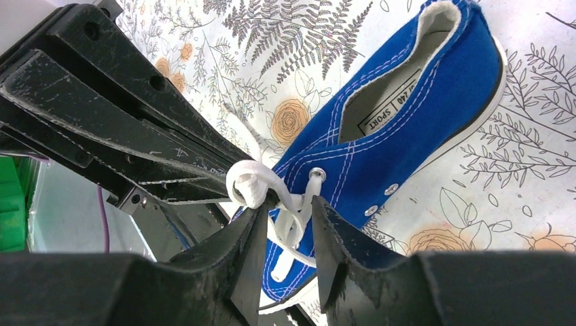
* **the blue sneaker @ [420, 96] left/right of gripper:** right
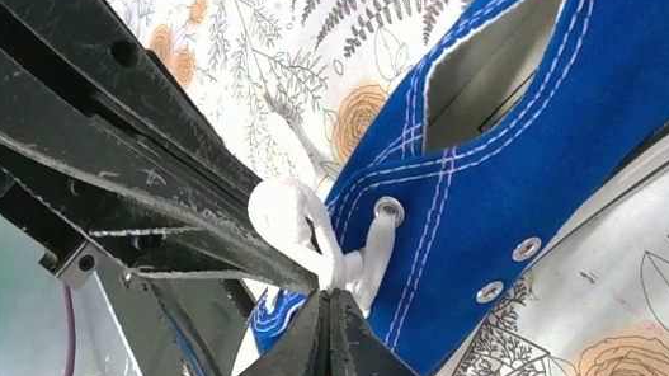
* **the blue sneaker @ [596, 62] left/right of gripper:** right
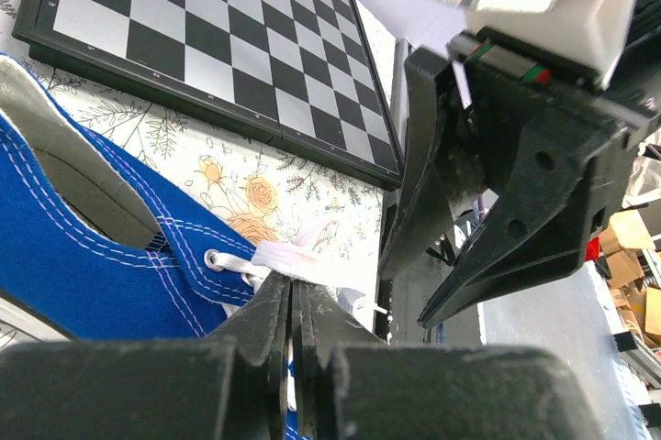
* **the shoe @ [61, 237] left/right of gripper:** left
